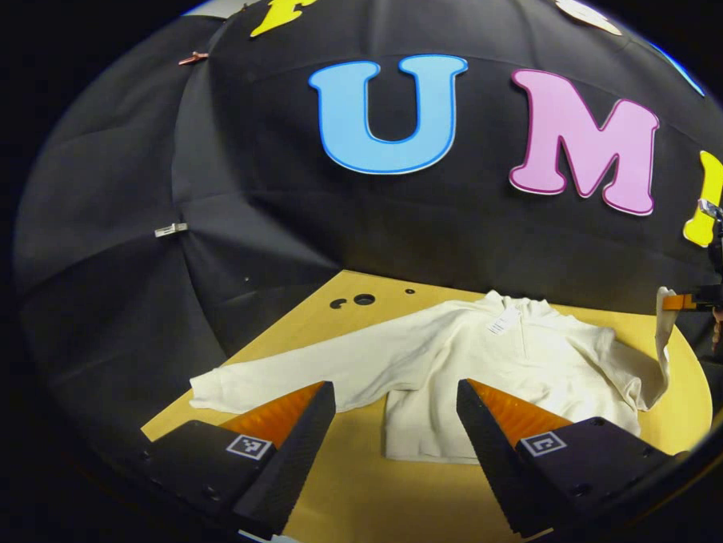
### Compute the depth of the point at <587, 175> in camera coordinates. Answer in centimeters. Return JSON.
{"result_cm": 30}

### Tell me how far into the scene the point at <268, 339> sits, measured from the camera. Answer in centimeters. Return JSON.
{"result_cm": 51}

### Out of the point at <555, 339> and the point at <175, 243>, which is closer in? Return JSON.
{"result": "point at <555, 339>"}

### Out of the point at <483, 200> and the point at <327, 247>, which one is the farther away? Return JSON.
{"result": "point at <327, 247>"}

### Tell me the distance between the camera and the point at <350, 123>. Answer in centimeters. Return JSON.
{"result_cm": 46}

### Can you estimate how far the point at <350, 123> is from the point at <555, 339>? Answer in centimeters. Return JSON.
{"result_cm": 66}

